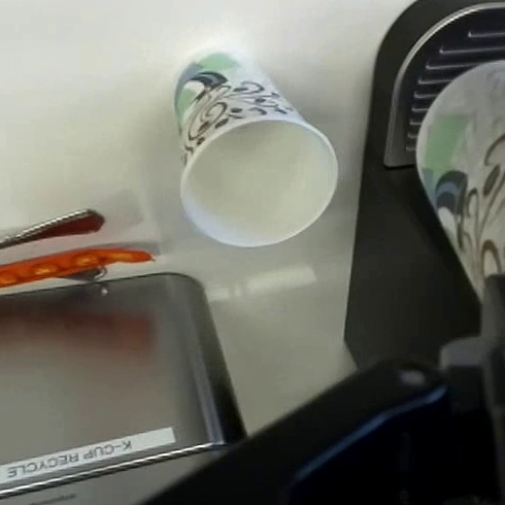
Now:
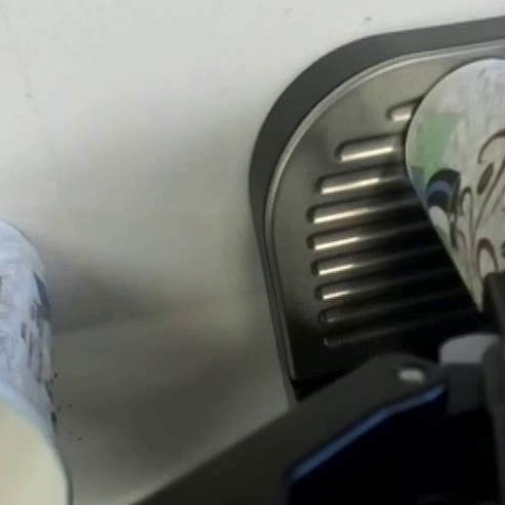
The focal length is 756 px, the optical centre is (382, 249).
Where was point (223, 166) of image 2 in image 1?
[362, 44]
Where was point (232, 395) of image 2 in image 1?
hidden
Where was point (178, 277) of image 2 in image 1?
[322, 103]
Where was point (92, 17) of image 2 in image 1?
out of view
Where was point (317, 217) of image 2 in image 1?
[417, 82]
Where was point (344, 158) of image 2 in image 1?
[439, 52]
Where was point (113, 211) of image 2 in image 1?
[301, 62]
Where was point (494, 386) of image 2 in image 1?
on the gripper
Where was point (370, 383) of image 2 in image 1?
on the gripper
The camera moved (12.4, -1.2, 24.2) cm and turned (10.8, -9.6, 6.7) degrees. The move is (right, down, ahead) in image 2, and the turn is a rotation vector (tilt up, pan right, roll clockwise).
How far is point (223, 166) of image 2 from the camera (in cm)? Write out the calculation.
In image 1: (362, 44)
Lens distortion: small
Without the rotation = (362, 44) rotated by (-10.8, 9.6, -6.7) degrees = (473, 187)
Shift in x = 473 - 223 = 250 px
Pixels from centre = 473 - 382 = 91 px
Depth = (focal length × move right - pixels from centre × move ahead) / shift = (756 × 12.4 - 91 × 24.2) / 250 = (9374.4 - 2202.2) / 250 = 7172.2 / 250 = 28.7 cm
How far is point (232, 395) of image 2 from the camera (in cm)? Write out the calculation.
In image 1: hidden, so can't triangulate
Depth by eye ≈ 34.2 cm
